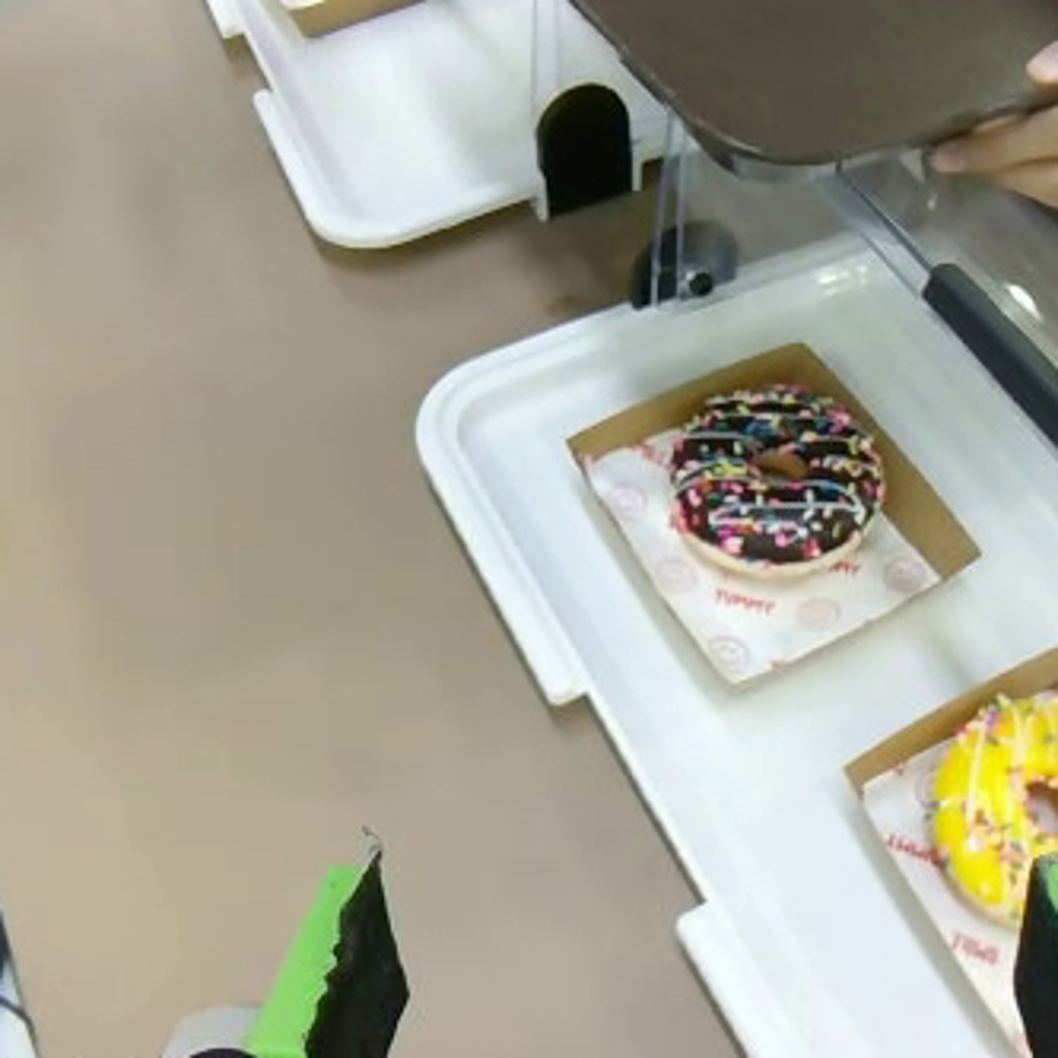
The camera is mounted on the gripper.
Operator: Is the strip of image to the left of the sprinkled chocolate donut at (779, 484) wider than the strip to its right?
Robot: Yes.
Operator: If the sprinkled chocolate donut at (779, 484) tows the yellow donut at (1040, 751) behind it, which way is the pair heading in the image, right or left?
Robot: Left.
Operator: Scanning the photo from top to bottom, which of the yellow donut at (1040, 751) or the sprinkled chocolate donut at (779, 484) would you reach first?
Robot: The sprinkled chocolate donut.
